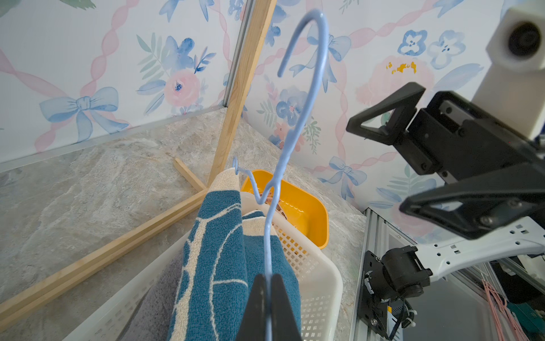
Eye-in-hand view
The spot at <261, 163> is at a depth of 68.1 cm.
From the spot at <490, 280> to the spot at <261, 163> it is 100.3 cm.
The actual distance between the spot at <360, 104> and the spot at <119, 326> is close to 73.6 cm.
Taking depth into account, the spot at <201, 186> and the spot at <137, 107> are 29.8 cm apart.
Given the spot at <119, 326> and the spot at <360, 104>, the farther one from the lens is the spot at <360, 104>.
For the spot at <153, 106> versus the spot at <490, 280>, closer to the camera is the spot at <153, 106>.
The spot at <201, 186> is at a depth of 47.6 cm.
